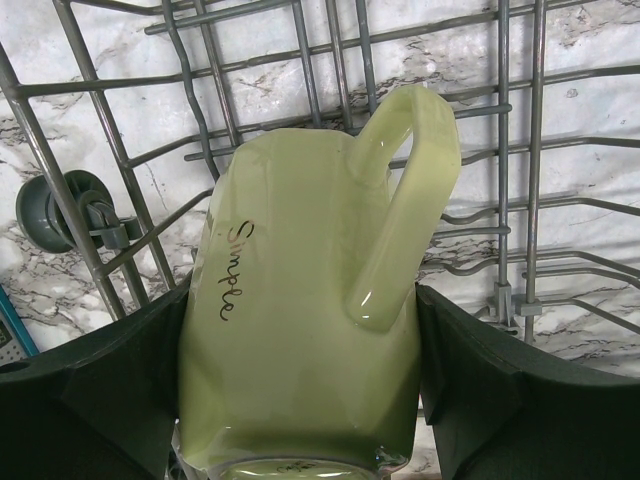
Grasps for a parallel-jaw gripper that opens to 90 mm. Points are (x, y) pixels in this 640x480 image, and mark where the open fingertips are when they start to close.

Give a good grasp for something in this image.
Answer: [[572, 274], [593, 326]]

